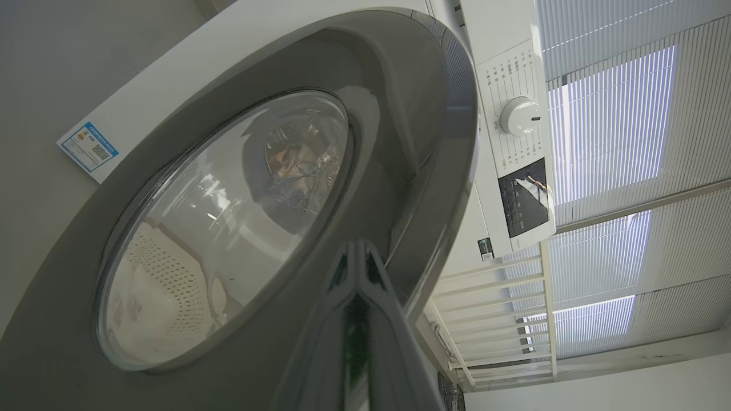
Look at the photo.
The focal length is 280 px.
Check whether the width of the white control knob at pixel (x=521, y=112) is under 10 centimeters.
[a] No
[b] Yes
[b]
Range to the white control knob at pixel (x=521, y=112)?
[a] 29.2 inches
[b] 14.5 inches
[b]
